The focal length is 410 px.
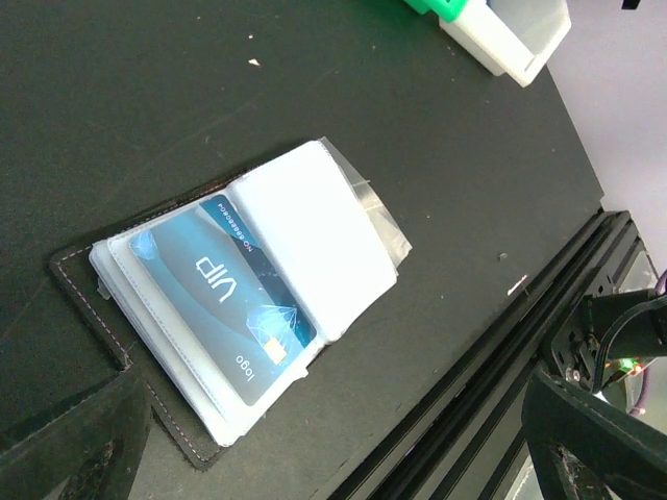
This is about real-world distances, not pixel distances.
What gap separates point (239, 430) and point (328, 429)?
0.186 ft

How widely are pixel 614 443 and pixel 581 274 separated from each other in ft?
1.471

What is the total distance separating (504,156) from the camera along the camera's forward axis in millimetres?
413

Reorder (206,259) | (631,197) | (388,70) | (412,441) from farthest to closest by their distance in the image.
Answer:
(631,197), (388,70), (412,441), (206,259)

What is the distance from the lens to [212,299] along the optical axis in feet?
0.576

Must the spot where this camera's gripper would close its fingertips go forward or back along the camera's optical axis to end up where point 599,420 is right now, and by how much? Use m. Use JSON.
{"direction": "back", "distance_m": 0.027}

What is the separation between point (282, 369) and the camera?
0.189m

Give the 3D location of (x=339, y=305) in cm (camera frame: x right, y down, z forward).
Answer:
(0.3, 2.8, 21.7)

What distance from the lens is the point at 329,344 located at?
220 mm

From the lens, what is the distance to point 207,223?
0.185 m

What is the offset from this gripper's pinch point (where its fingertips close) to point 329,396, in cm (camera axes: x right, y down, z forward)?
(-0.3, 4.2, 11.9)

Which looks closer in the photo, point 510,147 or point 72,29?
point 72,29

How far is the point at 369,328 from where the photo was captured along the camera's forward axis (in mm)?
243

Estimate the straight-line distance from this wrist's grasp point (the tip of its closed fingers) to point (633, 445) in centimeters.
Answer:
5.7

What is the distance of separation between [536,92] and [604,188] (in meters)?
0.227

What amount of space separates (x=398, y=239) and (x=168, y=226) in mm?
137

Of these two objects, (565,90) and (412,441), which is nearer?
(412,441)

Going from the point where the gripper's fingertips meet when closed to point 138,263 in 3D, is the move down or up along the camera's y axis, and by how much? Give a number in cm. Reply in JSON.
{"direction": "up", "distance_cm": 2.9}

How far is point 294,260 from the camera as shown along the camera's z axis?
207mm

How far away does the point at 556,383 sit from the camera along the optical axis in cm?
8.3

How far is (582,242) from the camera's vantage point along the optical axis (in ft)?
1.618

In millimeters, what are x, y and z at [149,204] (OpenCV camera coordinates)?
(-83, -22, 182)

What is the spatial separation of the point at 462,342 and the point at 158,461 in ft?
0.695

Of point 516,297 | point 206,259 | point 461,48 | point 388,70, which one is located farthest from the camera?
point 461,48

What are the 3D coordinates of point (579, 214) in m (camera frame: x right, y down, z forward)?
(0.305, -0.049, 0.504)

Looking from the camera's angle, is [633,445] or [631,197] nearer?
[633,445]

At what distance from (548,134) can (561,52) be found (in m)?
0.197
